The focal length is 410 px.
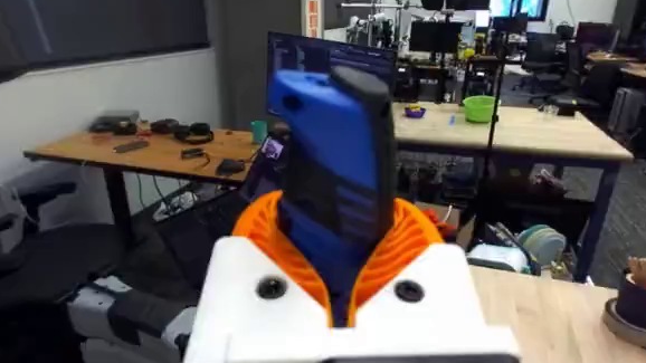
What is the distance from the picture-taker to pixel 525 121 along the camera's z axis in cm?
250.9

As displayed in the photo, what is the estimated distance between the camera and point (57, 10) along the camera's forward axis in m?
2.120

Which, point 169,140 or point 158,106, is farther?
point 158,106

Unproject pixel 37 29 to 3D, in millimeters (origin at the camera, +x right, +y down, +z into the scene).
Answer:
(-1426, -761, 2038)

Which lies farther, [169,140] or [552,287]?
[169,140]

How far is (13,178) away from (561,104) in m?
3.161

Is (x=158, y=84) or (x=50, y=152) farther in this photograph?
(x=158, y=84)

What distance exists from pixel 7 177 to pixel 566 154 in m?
2.709

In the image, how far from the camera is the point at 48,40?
209.3 centimetres

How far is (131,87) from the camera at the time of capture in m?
2.608

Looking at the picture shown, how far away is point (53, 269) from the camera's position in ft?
4.854

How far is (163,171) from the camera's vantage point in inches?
66.75

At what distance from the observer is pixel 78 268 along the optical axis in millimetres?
1484

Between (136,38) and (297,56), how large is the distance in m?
1.511

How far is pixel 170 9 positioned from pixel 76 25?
817 millimetres

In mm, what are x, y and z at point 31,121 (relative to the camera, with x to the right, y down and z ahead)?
(-1441, -300, 2030)

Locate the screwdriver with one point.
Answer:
(333, 180)

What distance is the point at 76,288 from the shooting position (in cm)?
52.8
